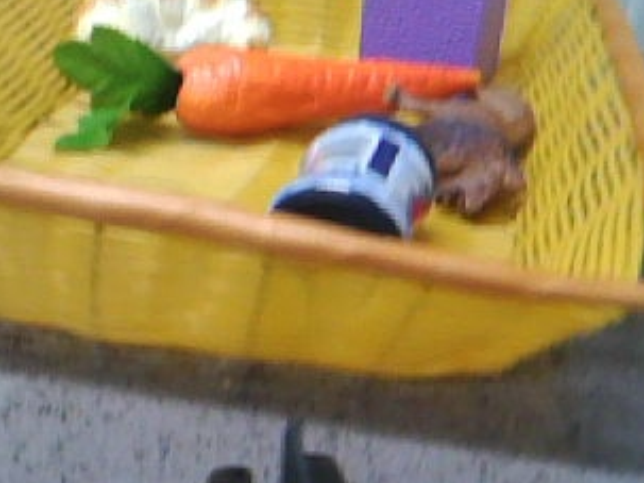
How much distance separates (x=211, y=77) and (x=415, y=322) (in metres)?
0.21

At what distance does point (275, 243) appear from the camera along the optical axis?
10.06 inches

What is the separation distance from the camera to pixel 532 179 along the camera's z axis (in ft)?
1.47

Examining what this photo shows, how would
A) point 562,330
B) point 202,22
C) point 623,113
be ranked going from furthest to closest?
point 202,22, point 623,113, point 562,330

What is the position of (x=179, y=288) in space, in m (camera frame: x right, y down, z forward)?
(-0.038, 0.013, 0.278)

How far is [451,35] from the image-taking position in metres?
0.51

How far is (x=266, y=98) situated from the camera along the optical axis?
1.518 feet

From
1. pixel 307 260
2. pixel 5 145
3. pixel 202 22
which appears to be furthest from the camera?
pixel 202 22

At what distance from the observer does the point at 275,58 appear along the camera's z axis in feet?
1.55

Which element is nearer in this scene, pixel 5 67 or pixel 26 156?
pixel 26 156

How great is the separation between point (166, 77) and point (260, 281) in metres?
0.22

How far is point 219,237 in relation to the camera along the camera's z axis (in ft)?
0.84

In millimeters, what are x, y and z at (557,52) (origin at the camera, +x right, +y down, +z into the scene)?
(111, -90, 508)

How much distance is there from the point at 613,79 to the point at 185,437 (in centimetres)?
23.0

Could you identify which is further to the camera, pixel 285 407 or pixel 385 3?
pixel 385 3

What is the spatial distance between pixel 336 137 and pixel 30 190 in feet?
0.44

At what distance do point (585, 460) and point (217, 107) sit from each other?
0.23m

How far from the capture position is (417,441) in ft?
0.97

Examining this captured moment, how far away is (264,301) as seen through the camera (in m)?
0.28

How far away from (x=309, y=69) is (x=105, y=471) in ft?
0.83

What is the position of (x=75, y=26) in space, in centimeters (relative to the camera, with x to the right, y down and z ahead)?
(-11.9, -10.4, 50.2)

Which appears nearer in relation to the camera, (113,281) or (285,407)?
(113,281)

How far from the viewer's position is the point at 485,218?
42.7 centimetres
